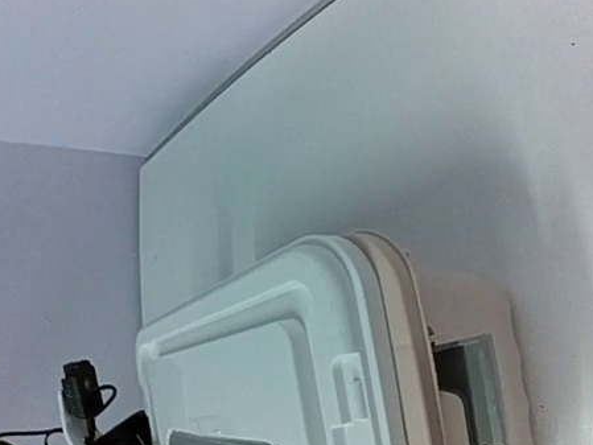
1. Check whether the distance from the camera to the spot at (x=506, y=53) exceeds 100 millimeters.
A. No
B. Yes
B. Yes
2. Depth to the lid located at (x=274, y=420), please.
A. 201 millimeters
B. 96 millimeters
A. 201 millimeters
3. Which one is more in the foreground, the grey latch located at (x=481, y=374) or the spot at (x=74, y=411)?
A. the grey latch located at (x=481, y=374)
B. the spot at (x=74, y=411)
A. the grey latch located at (x=481, y=374)
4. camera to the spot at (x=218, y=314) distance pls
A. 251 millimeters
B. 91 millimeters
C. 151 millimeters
A. 251 millimeters
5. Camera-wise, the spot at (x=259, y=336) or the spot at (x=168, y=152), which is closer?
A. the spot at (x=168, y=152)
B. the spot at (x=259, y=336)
B. the spot at (x=259, y=336)
